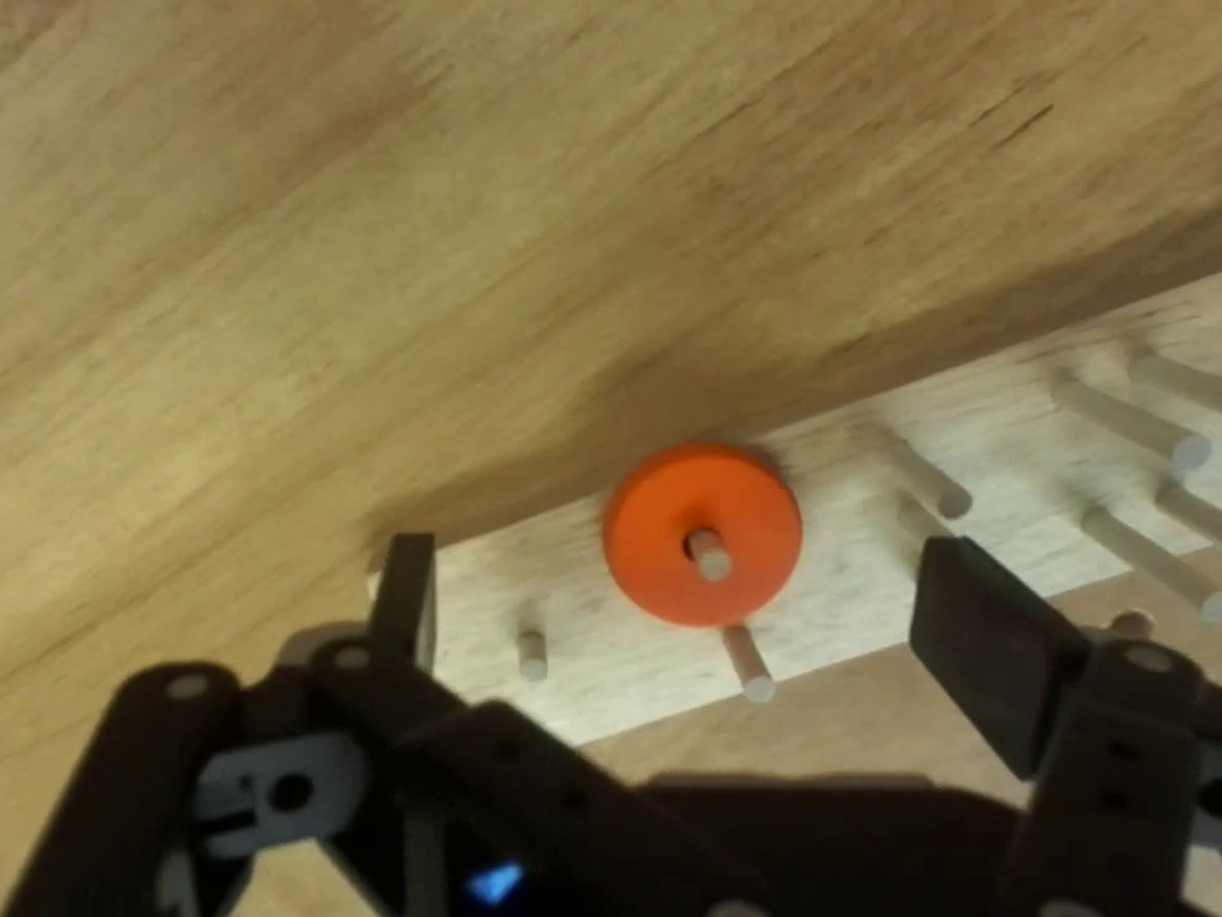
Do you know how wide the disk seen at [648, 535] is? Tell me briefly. A gripper closing on the disk seen at [648, 535] needs an opening of about 3.9 cm.
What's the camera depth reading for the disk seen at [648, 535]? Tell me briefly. Relative to the camera, the disk seen at [648, 535] sits at a depth of 18.7 cm.
